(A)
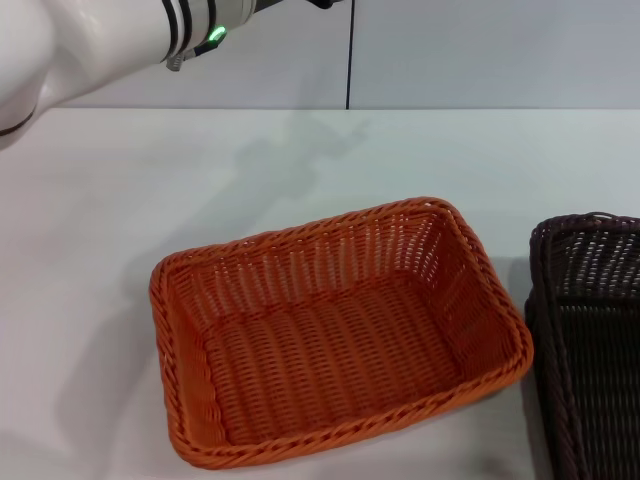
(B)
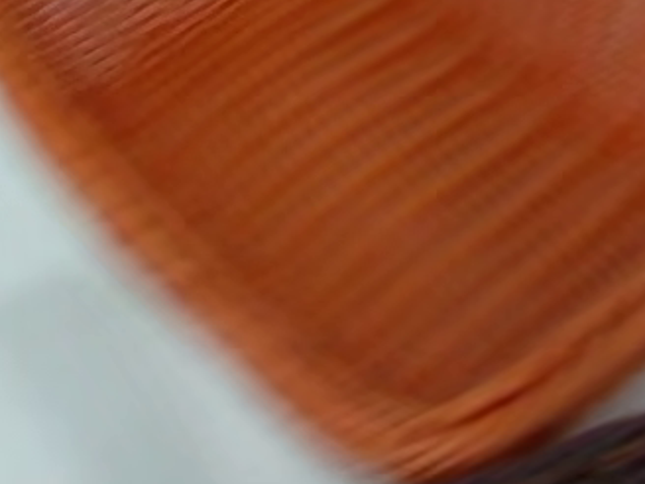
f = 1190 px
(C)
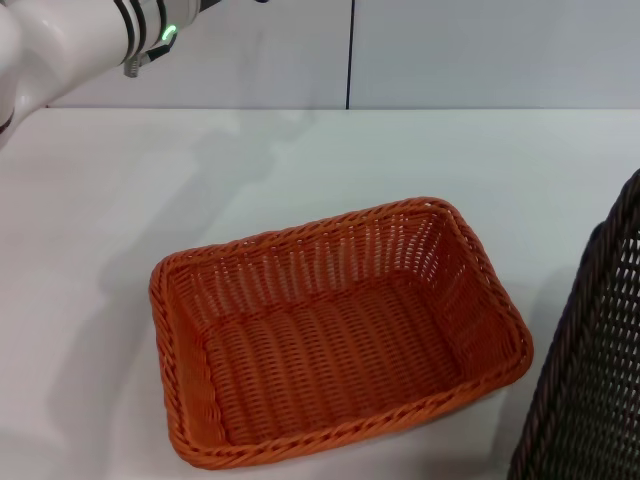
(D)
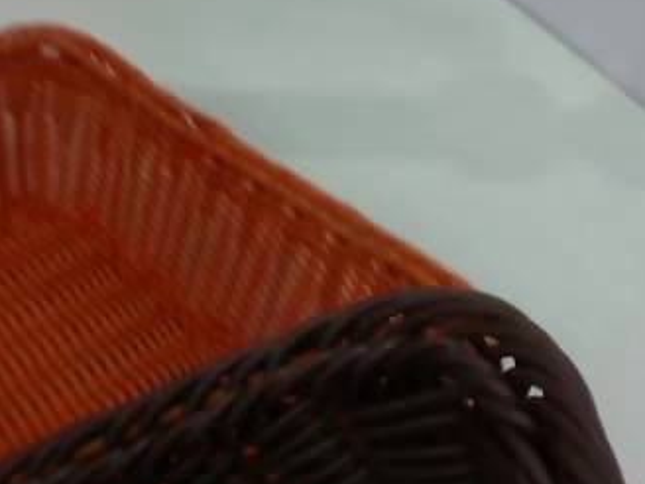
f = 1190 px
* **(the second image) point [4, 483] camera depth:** 401mm
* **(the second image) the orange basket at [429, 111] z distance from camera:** 462mm
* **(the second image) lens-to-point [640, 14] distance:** 421mm
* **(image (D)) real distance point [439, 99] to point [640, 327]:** 205mm
